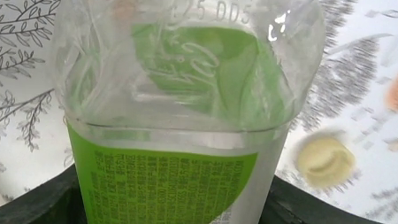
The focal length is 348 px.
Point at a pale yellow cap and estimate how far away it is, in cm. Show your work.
Location: (325, 160)
Endpoints: (307, 180), (343, 145)
Span in pixels = √((343 − 307)² + (180 − 145)²) = 50 px
Actual span ≈ 3.1 cm
Depth = focal length × actual span ÷ span in pixels = 348 × 3.1 ÷ 50 = 21.6 cm
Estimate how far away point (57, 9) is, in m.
0.14
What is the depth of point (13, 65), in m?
0.15
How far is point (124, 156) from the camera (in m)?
0.07
